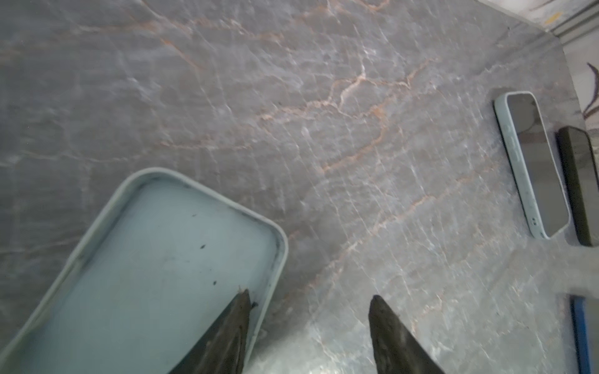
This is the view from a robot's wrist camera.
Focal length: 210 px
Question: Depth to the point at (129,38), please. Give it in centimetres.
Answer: Approx. 9.9 cm.

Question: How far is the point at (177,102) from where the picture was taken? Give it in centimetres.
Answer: Approx. 10.3 cm.

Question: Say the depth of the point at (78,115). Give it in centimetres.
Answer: Approx. 8.7 cm.

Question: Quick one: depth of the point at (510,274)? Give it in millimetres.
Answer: Approx. 194 mm.

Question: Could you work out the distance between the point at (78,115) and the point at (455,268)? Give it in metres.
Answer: Approx. 0.243 m.

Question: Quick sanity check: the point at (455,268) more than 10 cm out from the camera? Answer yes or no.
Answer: Yes.

